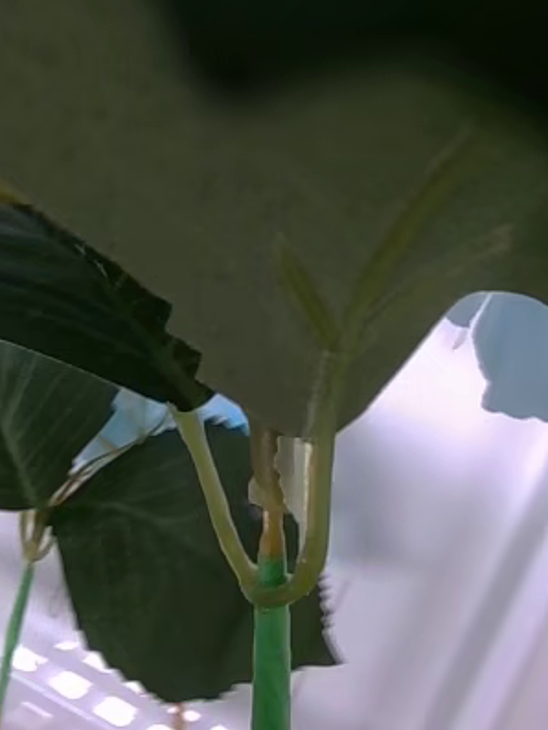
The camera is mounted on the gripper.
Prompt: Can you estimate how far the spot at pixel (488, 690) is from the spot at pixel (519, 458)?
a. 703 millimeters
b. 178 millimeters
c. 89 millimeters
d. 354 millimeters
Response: c

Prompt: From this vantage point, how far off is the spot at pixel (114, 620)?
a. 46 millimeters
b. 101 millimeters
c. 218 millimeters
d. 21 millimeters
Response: c

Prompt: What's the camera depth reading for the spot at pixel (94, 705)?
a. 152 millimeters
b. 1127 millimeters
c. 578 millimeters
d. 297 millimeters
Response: d

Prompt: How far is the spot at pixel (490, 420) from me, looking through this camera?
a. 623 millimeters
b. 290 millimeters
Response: b

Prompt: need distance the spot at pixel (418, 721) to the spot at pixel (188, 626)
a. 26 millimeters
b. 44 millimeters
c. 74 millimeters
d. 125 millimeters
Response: d

